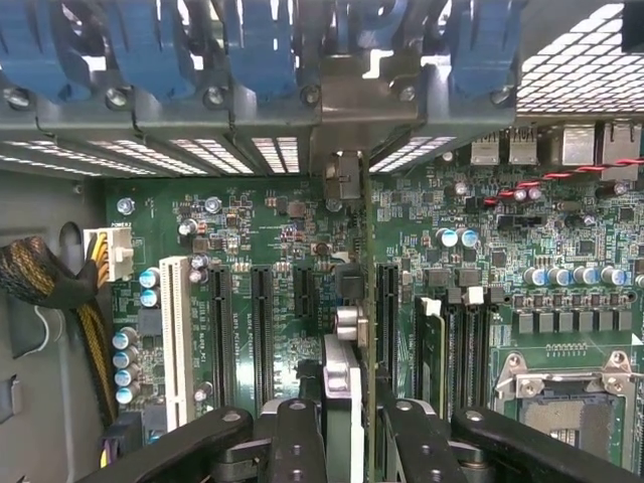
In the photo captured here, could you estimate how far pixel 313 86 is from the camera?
3.26 inches

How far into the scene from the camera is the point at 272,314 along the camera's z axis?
0.197 meters

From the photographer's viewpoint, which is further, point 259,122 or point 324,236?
point 324,236

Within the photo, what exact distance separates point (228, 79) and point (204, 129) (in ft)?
0.041

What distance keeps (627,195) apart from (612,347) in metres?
0.079

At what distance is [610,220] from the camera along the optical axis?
0.658 feet

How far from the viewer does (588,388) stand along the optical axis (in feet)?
0.672

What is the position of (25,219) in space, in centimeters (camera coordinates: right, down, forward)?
(-11.0, -1.0, 14.6)

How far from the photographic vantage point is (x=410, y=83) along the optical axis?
0.083 meters

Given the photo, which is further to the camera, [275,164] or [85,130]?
[275,164]

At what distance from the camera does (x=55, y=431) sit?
0.162m

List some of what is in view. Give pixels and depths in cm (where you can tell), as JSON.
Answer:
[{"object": "graphics card", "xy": [347, 333]}, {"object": "green main board", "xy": [273, 231], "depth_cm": 19.5}]

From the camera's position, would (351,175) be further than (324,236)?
No

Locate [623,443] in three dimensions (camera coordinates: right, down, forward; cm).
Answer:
(16.2, 10.5, 21.0)

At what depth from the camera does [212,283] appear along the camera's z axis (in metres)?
0.188

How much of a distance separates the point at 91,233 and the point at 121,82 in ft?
0.361

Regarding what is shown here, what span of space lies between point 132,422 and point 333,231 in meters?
0.134

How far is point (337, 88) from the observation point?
0.273 feet
